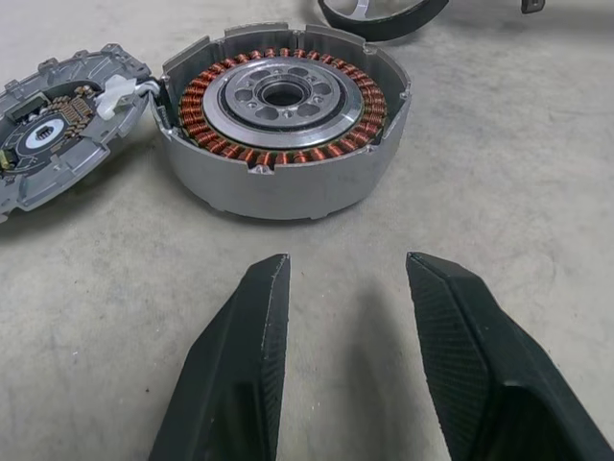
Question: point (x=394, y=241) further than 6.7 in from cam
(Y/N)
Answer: N.

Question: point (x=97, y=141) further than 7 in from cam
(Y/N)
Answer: N.

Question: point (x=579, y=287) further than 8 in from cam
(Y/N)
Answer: N.

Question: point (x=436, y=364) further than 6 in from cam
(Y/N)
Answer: N.

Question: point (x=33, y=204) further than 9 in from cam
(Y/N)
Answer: N.

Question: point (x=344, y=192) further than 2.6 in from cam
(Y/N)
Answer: Y.

